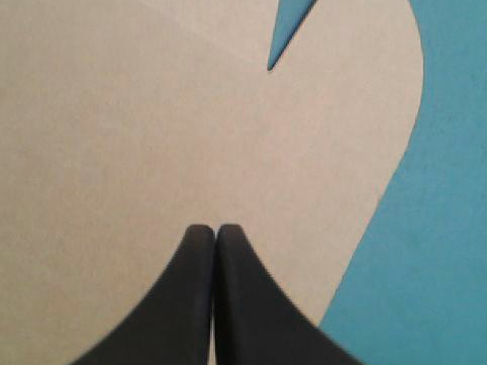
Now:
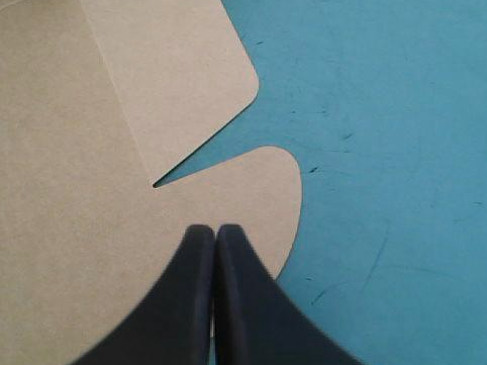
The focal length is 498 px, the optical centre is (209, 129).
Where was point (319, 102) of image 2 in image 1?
hidden
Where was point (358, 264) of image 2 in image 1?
out of view
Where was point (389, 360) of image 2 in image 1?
out of view
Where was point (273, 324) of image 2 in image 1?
on the gripper
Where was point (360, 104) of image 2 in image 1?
hidden
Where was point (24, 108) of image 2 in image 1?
out of view
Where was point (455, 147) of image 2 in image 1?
out of view
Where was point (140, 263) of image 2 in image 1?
out of view
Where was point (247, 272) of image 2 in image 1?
on the gripper
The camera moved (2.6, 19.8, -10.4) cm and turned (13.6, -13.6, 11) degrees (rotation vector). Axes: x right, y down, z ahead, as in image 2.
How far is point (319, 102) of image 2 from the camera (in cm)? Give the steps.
Match in image 1: hidden, so can't triangulate
Estimated depth ≈ 34.3 cm
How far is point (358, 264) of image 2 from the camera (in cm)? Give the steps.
Match in image 1: out of view, so can't triangulate
Estimated depth ≈ 30.8 cm
